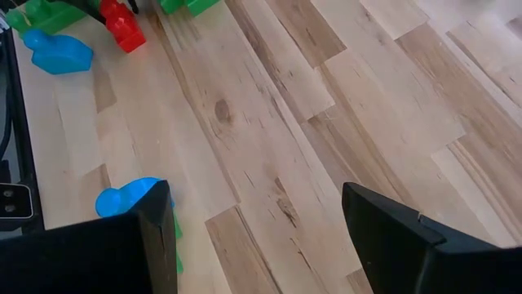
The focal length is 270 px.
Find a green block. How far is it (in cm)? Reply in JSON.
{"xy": [51, 16], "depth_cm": 37.9}
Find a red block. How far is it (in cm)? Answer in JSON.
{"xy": [122, 25], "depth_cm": 33.3}
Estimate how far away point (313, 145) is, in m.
0.27
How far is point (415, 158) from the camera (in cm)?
24.2
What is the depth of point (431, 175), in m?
0.24
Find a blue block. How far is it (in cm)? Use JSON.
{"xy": [62, 55], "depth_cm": 33.7}
